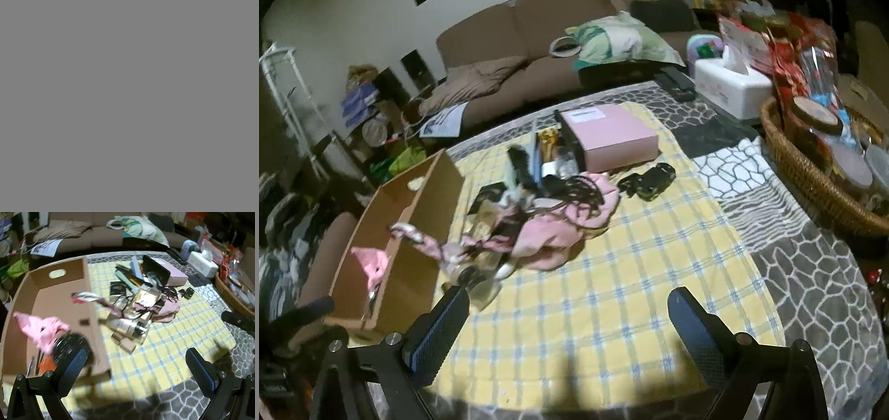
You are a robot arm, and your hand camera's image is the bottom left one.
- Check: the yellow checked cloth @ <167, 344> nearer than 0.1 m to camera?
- no
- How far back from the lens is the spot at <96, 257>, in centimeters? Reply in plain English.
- From where the picture was taken, the spot at <96, 257> is about 54.2 cm away.
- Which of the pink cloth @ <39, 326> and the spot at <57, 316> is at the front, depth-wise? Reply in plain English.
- The nearer to the camera, of the pink cloth @ <39, 326> and the spot at <57, 316>, is the pink cloth @ <39, 326>.
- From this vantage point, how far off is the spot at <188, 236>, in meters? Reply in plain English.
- The spot at <188, 236> has a depth from the camera of 1.216 m.
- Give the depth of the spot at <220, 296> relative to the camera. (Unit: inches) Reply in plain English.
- The range from the camera to the spot at <220, 296> is 16.7 in.
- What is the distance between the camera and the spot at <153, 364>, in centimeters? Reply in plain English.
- The camera is separated from the spot at <153, 364> by 24.3 cm.
